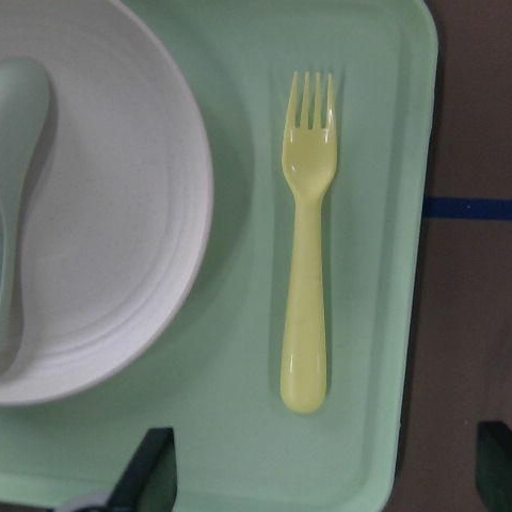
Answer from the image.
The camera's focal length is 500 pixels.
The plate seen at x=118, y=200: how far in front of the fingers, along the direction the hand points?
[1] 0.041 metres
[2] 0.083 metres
[2] 0.083 metres
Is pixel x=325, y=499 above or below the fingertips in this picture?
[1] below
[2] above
[1] below
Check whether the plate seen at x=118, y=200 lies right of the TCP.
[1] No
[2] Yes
[1] No
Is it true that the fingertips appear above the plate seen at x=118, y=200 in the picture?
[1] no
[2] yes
[1] no
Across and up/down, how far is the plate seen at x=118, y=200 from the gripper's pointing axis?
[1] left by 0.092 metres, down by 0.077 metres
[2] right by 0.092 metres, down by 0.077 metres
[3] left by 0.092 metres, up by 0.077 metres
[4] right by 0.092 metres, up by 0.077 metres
[3] left by 0.092 metres, up by 0.077 metres
